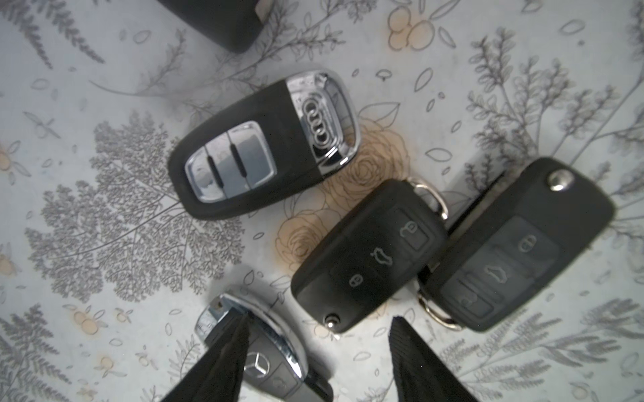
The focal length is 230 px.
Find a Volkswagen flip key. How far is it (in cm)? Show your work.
Position in the image: (369, 257)
Opposite edges: (308, 313), (426, 203)
Apparent span = sqrt((426 - 308)^2 + (313 - 203)^2) = 161 px
Actual span ≈ 6.3 cm
Depth = focal length * actual span / apparent span = 230 * 6.3 / 161 = 9.0 cm
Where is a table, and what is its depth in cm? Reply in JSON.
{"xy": [104, 278], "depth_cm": 12.6}
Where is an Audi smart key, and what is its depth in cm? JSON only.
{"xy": [265, 145], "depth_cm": 8.5}
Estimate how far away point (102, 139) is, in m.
0.109
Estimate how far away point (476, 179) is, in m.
0.091
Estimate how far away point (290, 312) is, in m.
0.114
